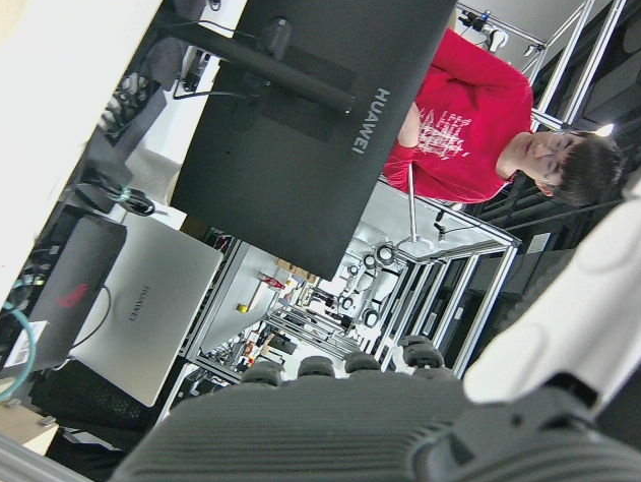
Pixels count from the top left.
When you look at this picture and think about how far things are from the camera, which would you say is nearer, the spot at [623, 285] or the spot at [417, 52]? The spot at [623, 285].
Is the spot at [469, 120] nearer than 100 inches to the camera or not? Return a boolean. True
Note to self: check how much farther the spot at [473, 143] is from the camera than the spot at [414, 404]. About 52.5 inches.
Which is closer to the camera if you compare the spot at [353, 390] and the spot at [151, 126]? The spot at [353, 390].
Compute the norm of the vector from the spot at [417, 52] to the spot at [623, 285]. About 28.9 inches.
